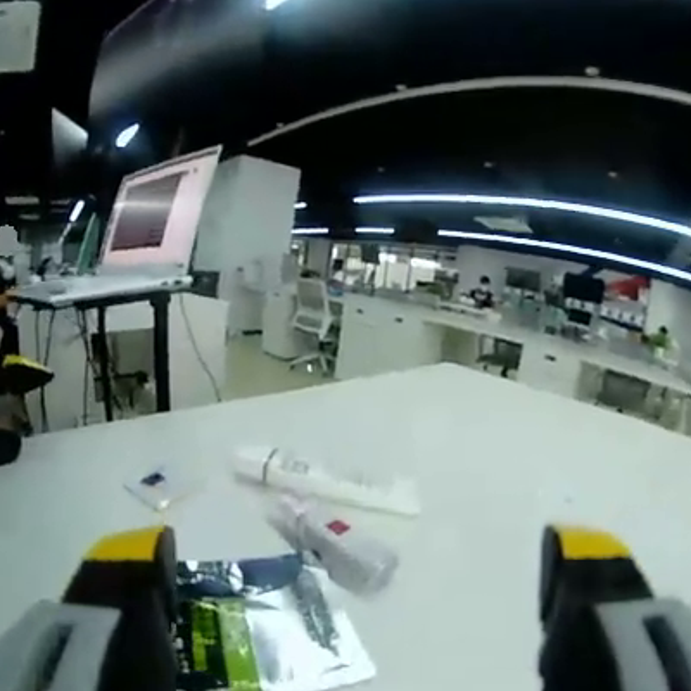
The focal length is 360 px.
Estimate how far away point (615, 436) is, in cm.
58.9
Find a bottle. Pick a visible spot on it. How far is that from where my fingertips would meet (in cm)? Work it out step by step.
Where the fingertips would meet: at (383, 523), depth ≈ 12.8 cm
Bottle: at (265, 465), depth ≈ 33.7 cm
Ahead = object depth − fingertip depth = 33.7 − 12.8 = 20.9 cm
Right of the fingertips ≈ -9.6 cm
Down from the fingertips ≈ 3.2 cm
Straight-line distance = √(ahead² + right² + down²) = √(20.9² + (-9.6)² + 3.2²) = 23.2 cm
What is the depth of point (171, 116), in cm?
276.6
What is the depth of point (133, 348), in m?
1.758
